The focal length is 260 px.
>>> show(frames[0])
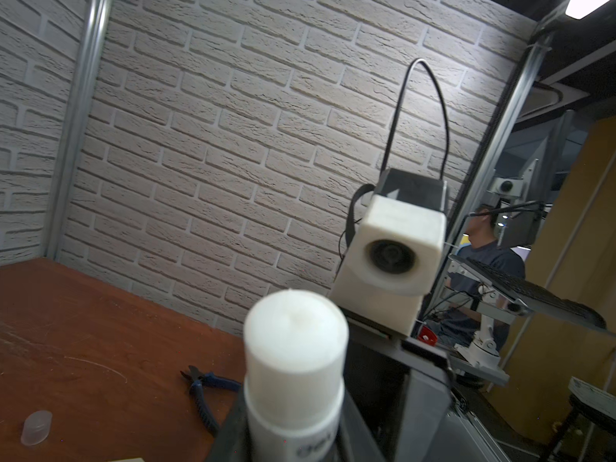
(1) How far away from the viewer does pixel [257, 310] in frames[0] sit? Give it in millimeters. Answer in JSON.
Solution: {"value_mm": 63}
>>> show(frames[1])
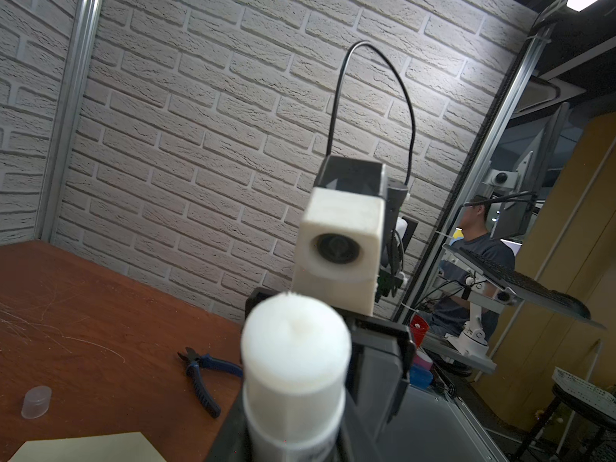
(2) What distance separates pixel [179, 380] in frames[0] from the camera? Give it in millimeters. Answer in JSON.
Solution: {"value_mm": 476}
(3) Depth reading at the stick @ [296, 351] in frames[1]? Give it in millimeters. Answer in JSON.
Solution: {"value_mm": 54}
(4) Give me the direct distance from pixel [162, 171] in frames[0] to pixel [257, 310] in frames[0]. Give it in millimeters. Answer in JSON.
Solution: {"value_mm": 751}
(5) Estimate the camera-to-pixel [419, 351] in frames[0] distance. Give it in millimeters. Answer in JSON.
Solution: {"value_mm": 156}
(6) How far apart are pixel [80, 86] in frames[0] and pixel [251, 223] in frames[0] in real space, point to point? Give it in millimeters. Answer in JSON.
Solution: {"value_mm": 542}
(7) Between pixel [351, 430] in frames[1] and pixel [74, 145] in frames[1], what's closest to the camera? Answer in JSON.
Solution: {"value": "pixel [351, 430] in frames[1]"}
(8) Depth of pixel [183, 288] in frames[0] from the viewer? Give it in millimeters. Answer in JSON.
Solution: {"value_mm": 723}
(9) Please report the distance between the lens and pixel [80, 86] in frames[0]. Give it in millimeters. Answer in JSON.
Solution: {"value_mm": 642}
